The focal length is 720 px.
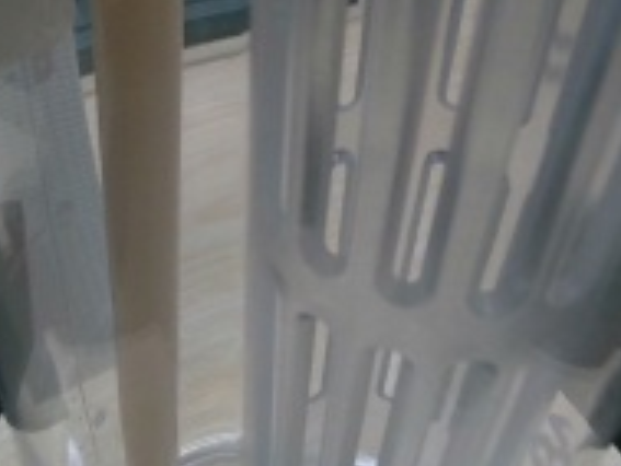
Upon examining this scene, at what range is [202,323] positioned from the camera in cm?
19.0

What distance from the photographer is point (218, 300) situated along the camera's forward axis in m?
0.198

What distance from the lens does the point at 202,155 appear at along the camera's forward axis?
253mm

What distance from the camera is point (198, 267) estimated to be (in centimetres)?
20.7

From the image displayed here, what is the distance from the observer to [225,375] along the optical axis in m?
0.178
